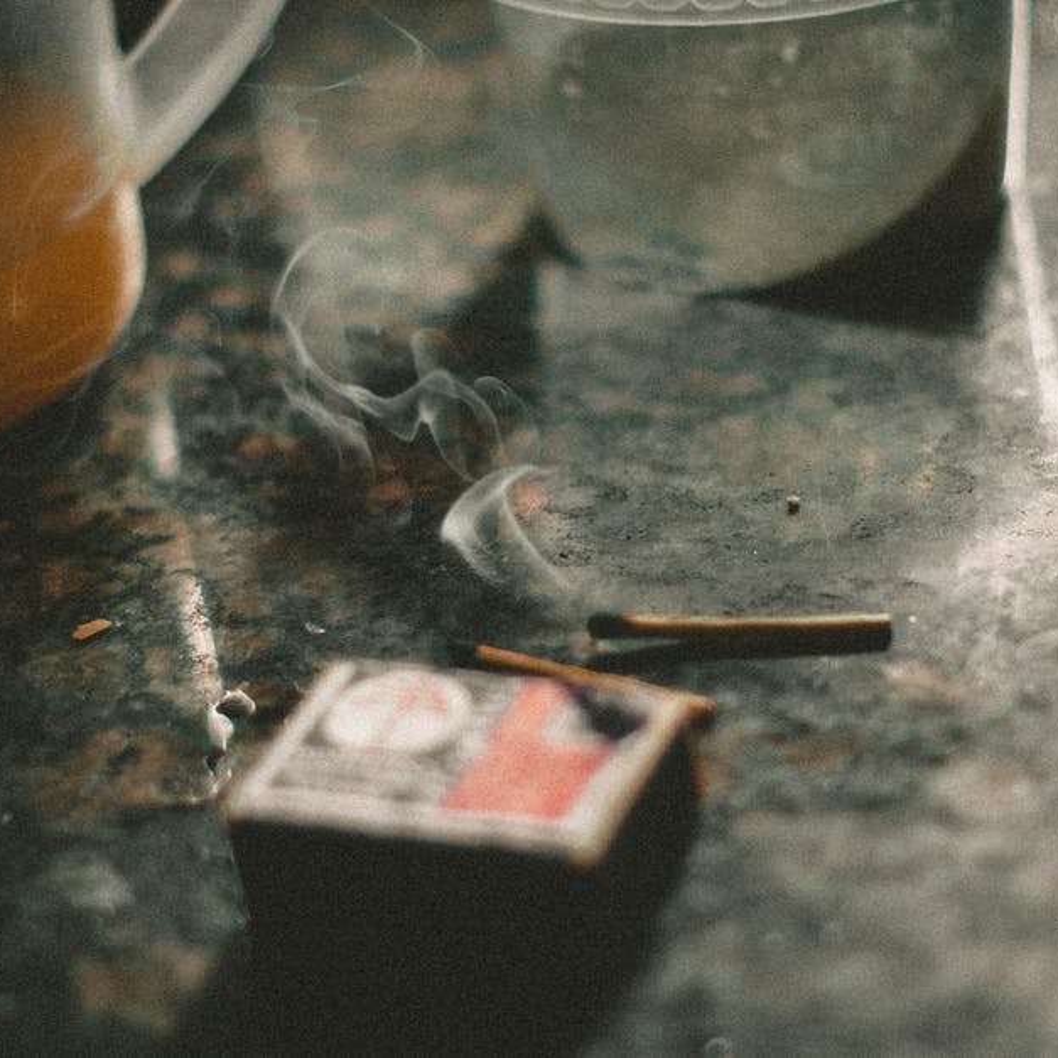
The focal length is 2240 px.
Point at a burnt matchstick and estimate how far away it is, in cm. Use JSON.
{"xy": [746, 635], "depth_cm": 32.0}
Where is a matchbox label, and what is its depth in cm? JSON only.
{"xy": [458, 758], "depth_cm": 27.9}
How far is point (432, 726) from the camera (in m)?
0.286
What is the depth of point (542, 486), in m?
0.362
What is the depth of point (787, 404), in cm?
37.5
